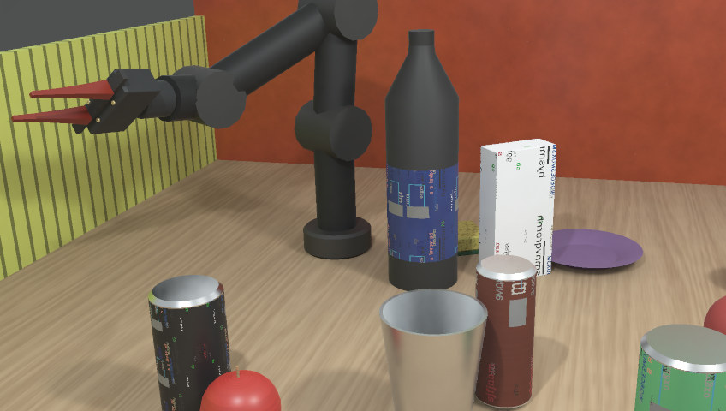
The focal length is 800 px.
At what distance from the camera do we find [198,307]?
0.68m

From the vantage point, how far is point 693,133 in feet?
4.42

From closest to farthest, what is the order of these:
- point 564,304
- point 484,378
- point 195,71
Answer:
point 484,378 → point 564,304 → point 195,71

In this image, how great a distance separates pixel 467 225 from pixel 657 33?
1.632 ft

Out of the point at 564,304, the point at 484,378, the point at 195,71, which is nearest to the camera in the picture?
the point at 484,378

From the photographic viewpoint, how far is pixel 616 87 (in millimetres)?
1359

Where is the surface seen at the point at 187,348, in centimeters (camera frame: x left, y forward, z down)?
(15.2, 68.9, 12.3)

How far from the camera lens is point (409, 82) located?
0.91 metres

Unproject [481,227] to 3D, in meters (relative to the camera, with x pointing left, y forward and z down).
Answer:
(-0.149, 0.998, 0.027)

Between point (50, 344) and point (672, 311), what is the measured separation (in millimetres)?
697

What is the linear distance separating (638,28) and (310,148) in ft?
2.03

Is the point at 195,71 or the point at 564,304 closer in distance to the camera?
the point at 564,304

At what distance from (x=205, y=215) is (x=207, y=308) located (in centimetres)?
61.4

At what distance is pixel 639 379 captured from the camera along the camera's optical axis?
622 millimetres

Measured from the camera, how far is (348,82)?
104.0 cm

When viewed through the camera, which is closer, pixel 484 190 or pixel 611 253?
pixel 484 190

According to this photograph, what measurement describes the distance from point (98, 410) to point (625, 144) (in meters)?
1.00

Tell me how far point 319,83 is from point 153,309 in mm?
448

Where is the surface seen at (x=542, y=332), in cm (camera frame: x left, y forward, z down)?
(-19.5, 86.7, 13.9)

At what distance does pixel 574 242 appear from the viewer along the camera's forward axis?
1107 mm

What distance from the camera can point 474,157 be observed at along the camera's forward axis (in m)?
1.47

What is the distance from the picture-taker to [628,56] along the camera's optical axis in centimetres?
133.8

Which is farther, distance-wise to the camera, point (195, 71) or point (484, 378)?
point (195, 71)
